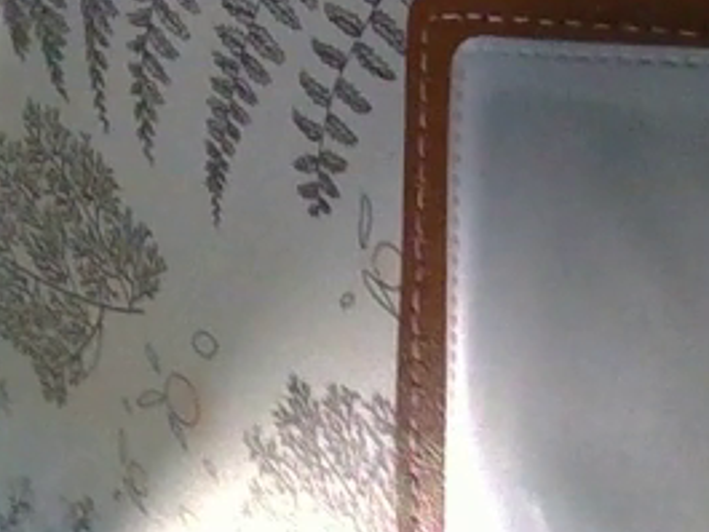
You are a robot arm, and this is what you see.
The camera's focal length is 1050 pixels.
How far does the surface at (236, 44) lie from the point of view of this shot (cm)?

The camera is 14.4cm from the surface at (236, 44).

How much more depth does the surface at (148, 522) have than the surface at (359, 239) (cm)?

5.7cm, approximately.

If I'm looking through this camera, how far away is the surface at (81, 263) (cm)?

About 18.8cm from the camera.

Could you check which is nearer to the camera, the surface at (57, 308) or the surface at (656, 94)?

The closer one is the surface at (656, 94).

